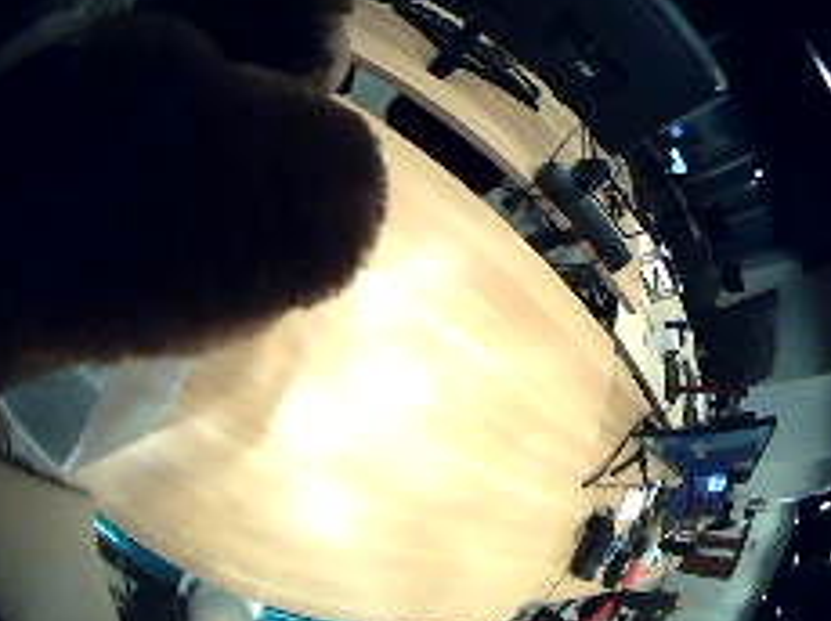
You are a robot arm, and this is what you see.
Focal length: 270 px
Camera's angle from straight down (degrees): 29 deg
